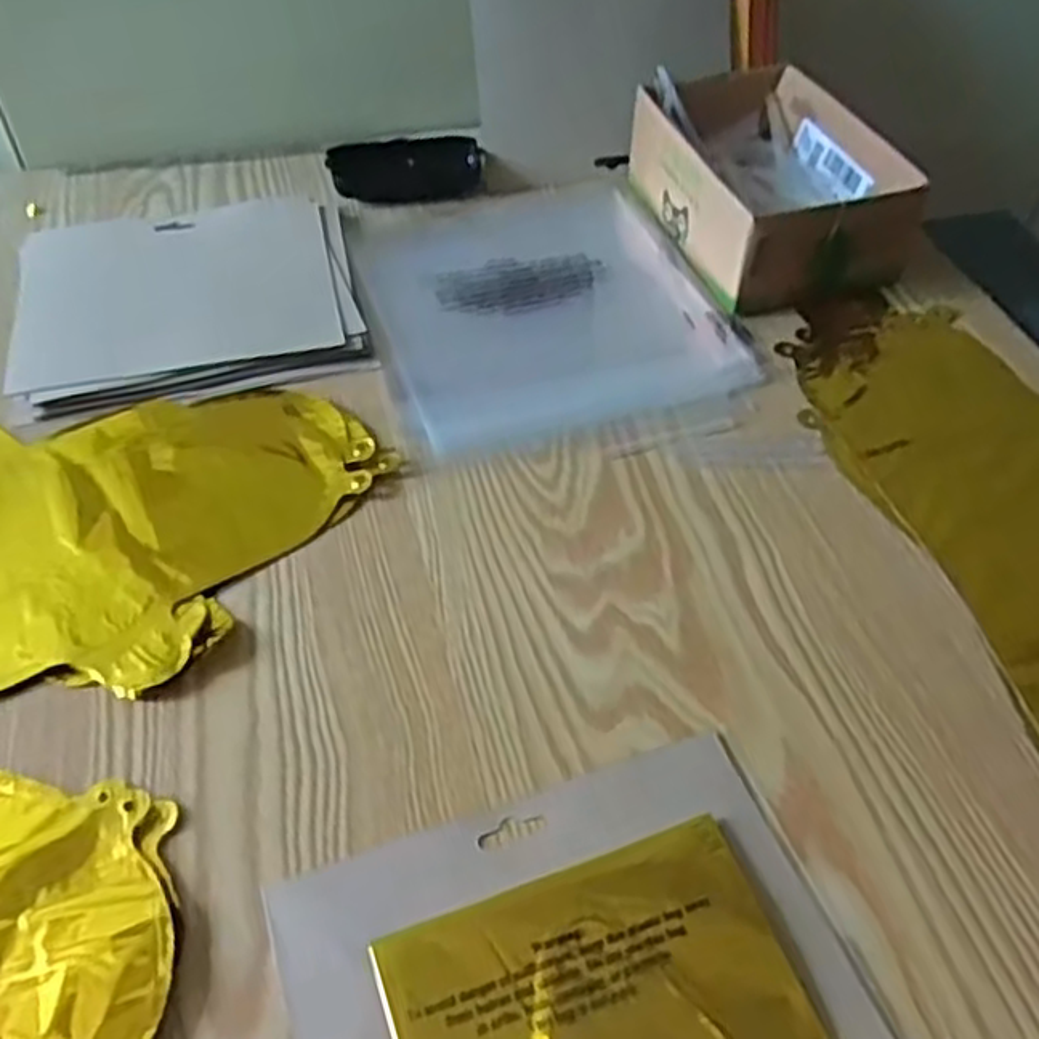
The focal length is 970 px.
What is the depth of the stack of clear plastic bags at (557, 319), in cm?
62.5
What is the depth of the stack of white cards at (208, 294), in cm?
61.0
